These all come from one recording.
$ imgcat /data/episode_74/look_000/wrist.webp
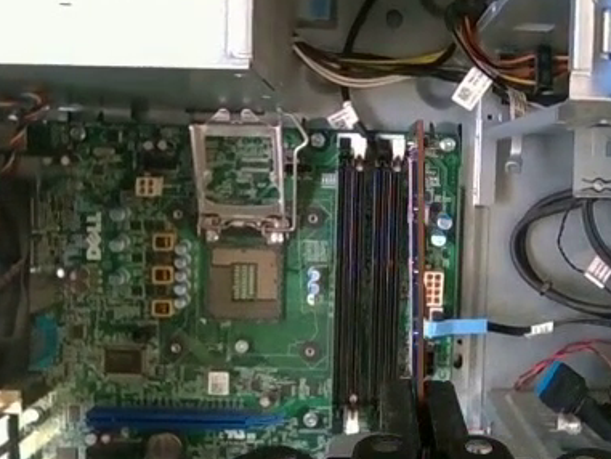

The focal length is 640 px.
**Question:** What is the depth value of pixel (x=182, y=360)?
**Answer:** 0.369 m.

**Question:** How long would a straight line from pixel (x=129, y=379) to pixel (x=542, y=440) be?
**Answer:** 0.226 m.

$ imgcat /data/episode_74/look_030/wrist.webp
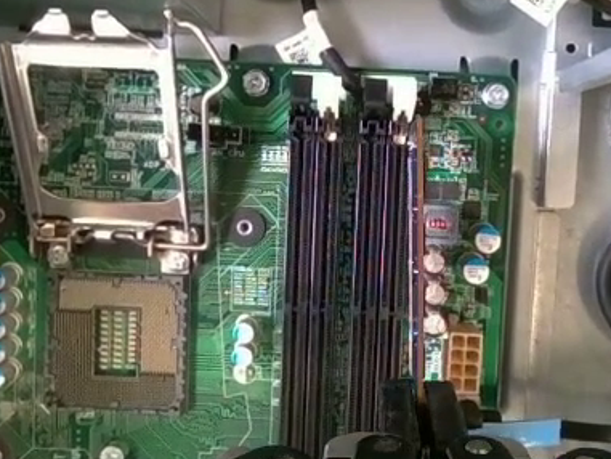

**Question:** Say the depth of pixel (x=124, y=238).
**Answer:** 0.194 m.

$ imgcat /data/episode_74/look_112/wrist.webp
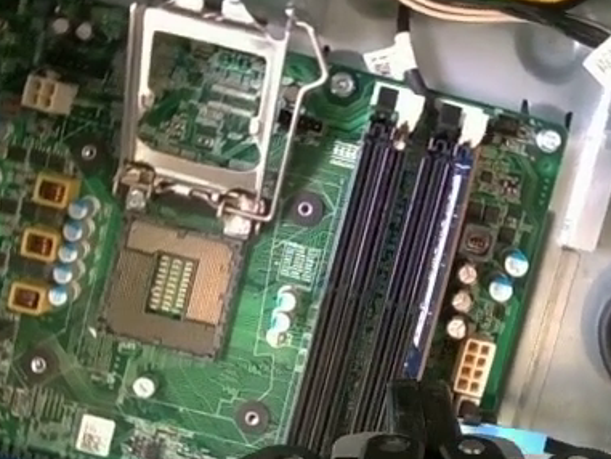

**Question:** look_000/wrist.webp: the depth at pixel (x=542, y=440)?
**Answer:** 0.299 m.

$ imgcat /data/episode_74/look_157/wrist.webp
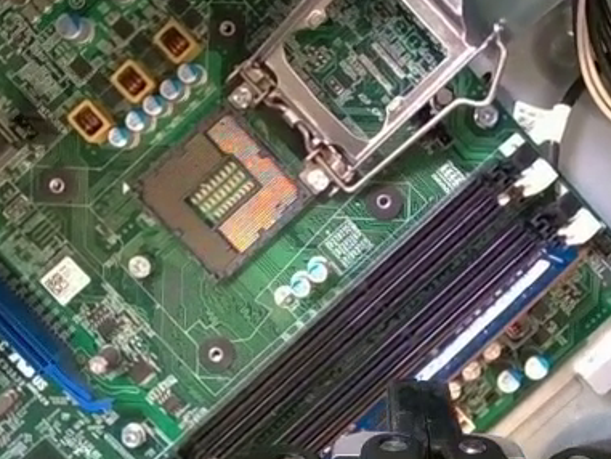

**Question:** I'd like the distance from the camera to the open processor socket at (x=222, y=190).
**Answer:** 0.209 m.

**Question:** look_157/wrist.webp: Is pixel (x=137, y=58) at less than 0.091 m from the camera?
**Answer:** No.

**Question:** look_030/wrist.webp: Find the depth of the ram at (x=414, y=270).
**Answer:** 0.181 m.

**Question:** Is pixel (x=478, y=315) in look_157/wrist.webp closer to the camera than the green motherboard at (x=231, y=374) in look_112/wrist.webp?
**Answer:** Yes.

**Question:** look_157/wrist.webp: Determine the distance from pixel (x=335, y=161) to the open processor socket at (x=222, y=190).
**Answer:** 0.038 m.

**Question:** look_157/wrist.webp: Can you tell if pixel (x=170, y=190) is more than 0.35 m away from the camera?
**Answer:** No.

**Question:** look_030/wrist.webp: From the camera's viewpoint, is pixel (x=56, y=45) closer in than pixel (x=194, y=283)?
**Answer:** Yes.

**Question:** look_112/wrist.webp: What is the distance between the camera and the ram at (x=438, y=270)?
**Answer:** 0.192 m.

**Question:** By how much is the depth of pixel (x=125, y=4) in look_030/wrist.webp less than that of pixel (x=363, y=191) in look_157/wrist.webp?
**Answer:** 0.047 m.

